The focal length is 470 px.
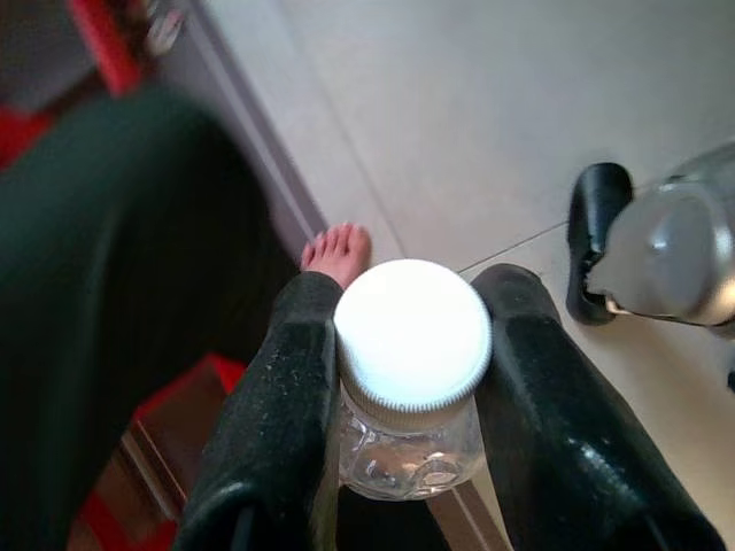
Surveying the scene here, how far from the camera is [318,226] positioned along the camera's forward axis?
70.1 cm

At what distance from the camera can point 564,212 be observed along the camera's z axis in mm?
618

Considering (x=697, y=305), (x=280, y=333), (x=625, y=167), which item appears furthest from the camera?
(x=625, y=167)

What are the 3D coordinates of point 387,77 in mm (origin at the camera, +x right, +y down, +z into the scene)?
(26, -269, 639)

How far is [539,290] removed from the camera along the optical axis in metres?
0.086

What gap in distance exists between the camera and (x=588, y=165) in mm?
599

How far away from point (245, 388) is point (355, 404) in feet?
0.071

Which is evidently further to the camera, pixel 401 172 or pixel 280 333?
pixel 401 172

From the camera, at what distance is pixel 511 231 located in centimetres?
63.5

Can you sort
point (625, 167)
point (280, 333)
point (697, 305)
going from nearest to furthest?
point (280, 333) → point (697, 305) → point (625, 167)

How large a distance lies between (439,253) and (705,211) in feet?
1.415

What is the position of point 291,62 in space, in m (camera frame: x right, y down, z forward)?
(-0.113, -0.304, 0.668)

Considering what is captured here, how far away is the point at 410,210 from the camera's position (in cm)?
66.2

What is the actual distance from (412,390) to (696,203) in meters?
0.247

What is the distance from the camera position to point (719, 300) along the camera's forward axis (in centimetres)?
23.7

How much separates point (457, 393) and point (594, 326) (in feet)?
2.024

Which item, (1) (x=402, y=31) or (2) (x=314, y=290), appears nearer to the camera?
(2) (x=314, y=290)

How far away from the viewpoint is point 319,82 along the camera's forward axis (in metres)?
0.663

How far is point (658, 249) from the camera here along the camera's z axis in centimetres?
27.5

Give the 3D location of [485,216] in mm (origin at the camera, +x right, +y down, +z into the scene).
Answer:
(161, -77, 640)

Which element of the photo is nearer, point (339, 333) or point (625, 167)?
point (339, 333)

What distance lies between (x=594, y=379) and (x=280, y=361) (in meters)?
0.044

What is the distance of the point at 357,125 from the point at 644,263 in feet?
1.517
